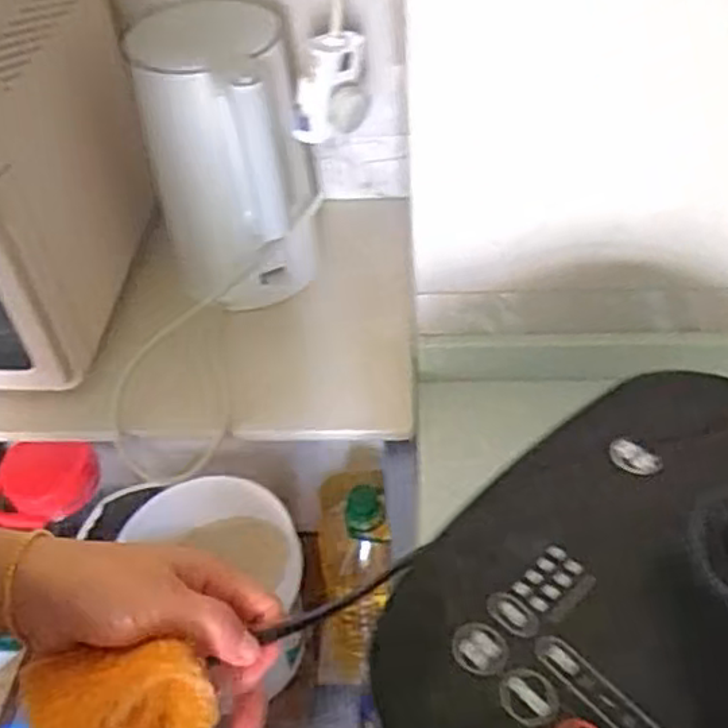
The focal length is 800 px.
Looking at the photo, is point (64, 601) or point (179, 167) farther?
point (179, 167)

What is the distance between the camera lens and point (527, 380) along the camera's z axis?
724 mm

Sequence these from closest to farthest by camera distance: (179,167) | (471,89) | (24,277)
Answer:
(471,89) < (24,277) < (179,167)

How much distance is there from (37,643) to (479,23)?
1.433ft

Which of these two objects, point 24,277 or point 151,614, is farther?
point 24,277

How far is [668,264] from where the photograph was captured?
0.641m

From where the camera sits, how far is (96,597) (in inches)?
14.20

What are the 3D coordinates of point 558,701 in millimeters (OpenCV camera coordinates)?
(81, 138, 342)

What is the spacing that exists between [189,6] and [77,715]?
24.29 inches

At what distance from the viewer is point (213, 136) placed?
0.673 m

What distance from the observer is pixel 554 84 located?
1.783 ft

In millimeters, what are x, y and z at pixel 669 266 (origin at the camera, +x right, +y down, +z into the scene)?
(248, -80, 642)

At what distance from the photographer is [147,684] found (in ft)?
1.112

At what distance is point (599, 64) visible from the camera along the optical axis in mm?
523

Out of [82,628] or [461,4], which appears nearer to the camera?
[82,628]

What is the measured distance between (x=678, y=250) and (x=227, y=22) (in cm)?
44.5

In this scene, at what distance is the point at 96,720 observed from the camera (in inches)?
13.64

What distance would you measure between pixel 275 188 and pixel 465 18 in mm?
247

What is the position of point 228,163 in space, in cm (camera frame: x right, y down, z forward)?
(-11.9, -17.7, 69.6)

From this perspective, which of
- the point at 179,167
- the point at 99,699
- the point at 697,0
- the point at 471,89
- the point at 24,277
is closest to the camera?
the point at 99,699

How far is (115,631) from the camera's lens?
1.188 ft

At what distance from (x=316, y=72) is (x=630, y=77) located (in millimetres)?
255

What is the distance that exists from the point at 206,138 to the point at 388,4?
0.238 meters
